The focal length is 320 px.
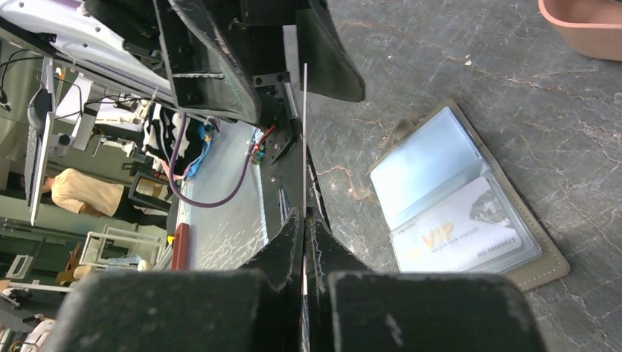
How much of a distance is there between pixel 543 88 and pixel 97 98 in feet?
2.920

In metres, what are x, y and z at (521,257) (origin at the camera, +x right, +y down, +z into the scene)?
(0.127, 0.049, 0.192)

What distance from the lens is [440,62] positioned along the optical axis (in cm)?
30.5

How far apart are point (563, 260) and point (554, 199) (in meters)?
0.038

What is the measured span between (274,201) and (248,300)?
0.453m

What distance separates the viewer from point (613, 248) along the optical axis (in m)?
0.168

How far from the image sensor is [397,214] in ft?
0.907

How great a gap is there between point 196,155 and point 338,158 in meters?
0.645

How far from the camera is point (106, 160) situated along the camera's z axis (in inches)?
168.19

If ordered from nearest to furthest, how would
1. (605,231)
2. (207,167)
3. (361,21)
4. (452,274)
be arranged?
(452,274) → (605,231) → (361,21) → (207,167)

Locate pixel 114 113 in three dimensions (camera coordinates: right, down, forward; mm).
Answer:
(-803, -256, 1304)

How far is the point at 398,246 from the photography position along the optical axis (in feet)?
0.871

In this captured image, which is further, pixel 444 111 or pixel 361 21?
pixel 361 21

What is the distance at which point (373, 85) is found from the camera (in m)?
0.380

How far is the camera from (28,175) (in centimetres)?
82.1

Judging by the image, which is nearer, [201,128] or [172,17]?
[172,17]

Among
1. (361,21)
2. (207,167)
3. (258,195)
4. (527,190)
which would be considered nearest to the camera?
(527,190)

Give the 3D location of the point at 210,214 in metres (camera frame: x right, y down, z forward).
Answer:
(-0.220, 0.085, 0.704)

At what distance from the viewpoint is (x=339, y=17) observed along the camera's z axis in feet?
1.662

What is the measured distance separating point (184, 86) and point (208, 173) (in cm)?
64.1

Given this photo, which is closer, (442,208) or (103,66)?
(442,208)

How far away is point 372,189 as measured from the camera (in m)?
0.327

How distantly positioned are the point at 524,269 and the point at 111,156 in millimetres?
4994
